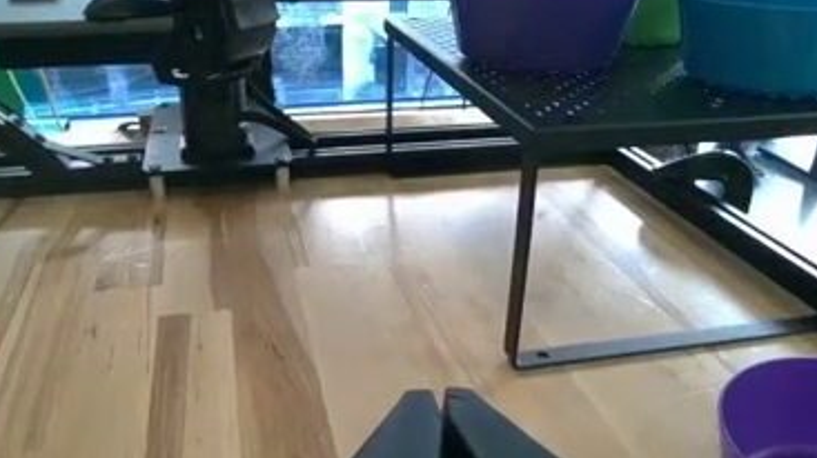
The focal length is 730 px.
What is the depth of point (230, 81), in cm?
60.8
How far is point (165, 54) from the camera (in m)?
0.59
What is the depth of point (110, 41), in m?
1.01
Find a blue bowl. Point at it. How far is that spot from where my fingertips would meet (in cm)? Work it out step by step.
Where the fingertips would meet: pixel (445, 421), depth ≈ 10.9 cm
Blue bowl: pixel (800, 52), depth ≈ 36.0 cm
Ahead = object depth - fingertip depth = 36.0 - 10.9 = 25.1 cm
Right of the fingertips ≈ 20.2 cm
Down from the fingertips ≈ -14.2 cm
Straight-line distance = √(ahead² + right² + down²) = √(25.1² + 20.2² + (-14.2)²) = 35.2 cm
